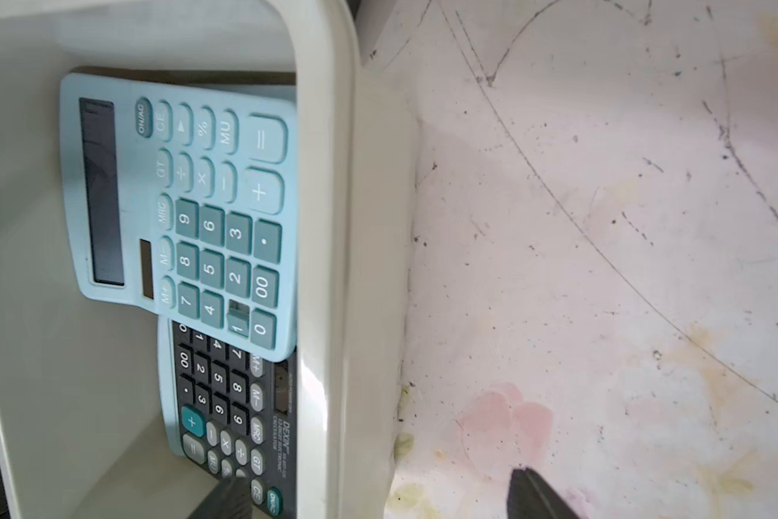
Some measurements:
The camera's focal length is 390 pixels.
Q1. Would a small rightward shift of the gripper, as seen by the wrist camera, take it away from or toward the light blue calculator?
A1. away from

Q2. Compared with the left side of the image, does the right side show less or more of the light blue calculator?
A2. less

